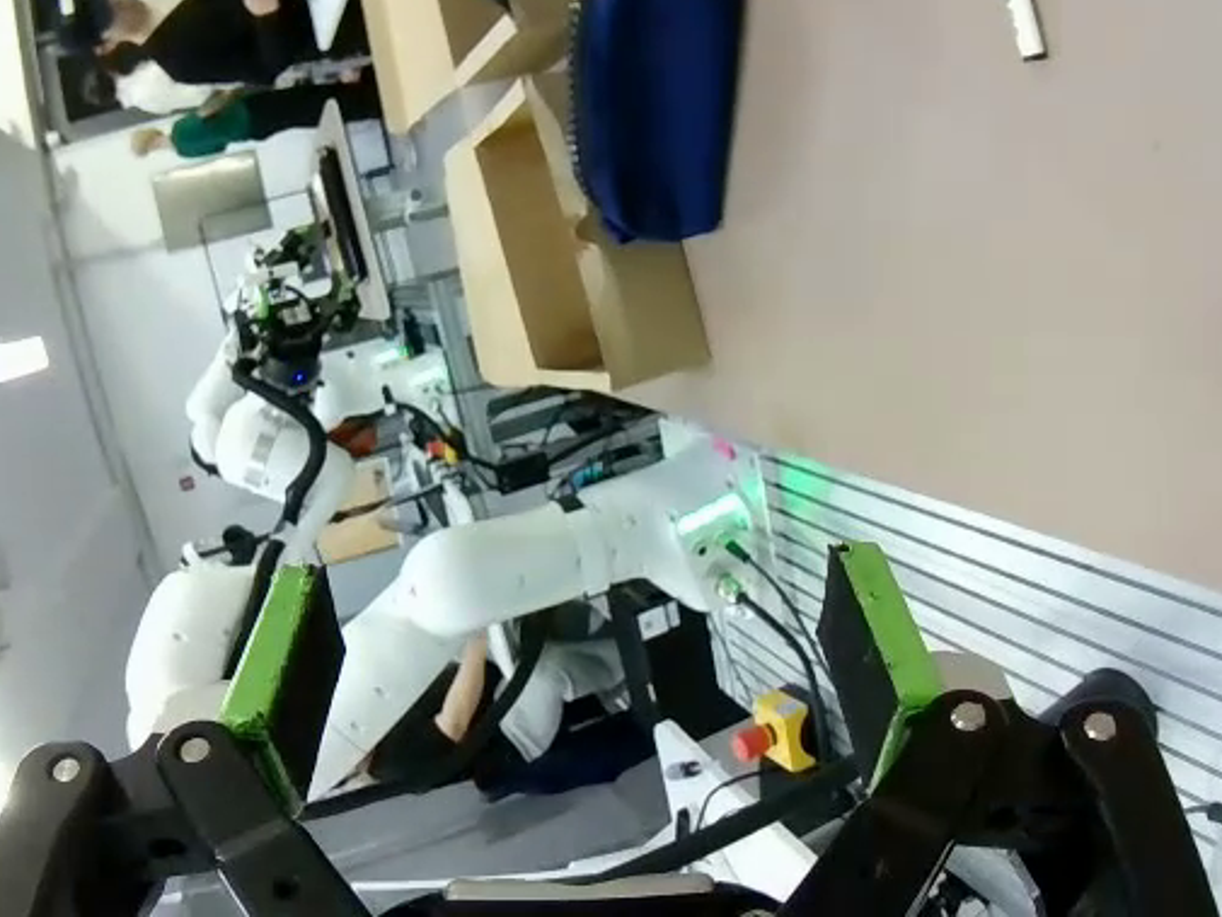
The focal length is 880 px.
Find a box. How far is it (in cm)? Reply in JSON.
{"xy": [635, 325], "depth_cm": 64.0}
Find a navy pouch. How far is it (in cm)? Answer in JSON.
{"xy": [656, 20], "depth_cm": 48.9}
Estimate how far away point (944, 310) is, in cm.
40.6
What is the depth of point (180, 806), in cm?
9.4
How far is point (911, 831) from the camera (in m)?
0.080
